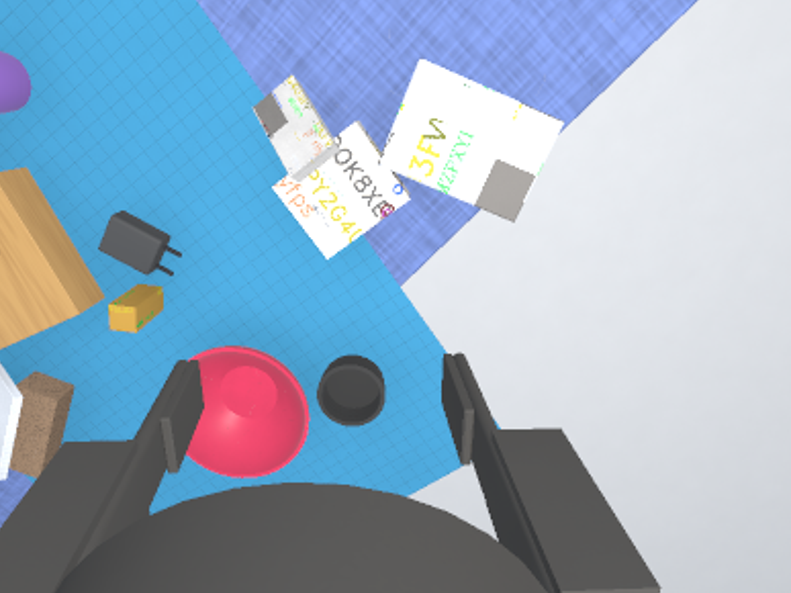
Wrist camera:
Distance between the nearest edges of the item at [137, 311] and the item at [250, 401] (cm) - 4.5 cm
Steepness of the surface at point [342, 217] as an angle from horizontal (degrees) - 0 deg
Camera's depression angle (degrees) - 72 deg
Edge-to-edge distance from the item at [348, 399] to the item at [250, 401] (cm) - 1.1 cm
